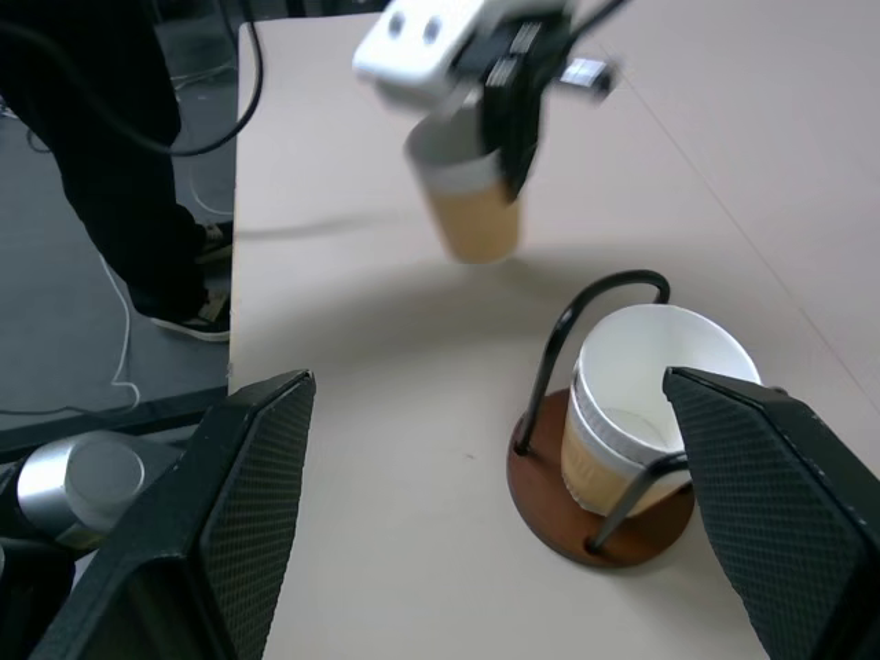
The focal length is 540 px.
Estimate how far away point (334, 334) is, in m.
0.37
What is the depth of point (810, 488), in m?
0.07
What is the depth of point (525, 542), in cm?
29.1
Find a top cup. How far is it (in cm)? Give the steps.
Location: (640, 340)
Edge pixels: (592, 429), (713, 323)
Apparent size = √((713 − 592)² + (429 − 323)²) = 161 px
True size ≈ 6.6 cm
Distance from the camera = focal length × true size / apparent size = 540 × 6.6 / 161 = 22.1 cm
